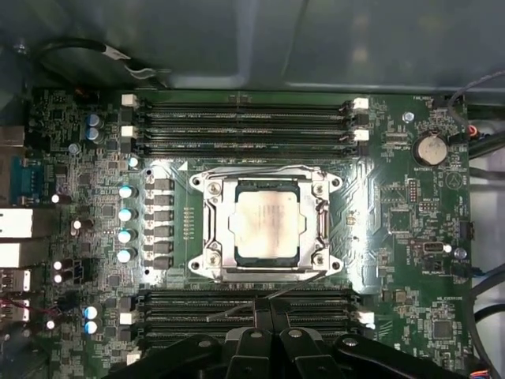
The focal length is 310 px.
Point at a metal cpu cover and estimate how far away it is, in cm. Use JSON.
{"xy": [265, 213], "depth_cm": 20.3}
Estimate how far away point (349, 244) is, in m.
0.21
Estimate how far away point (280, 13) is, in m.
0.13
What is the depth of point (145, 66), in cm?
19.1
